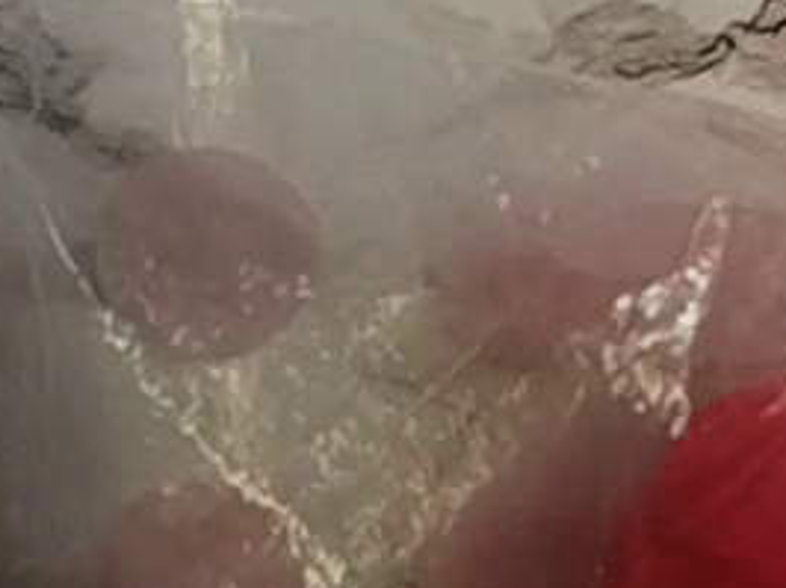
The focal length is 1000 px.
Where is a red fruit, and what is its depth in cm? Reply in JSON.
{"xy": [208, 246], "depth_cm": 11.3}
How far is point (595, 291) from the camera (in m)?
0.134
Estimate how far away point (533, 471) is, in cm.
12.8
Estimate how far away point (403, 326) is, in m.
0.122
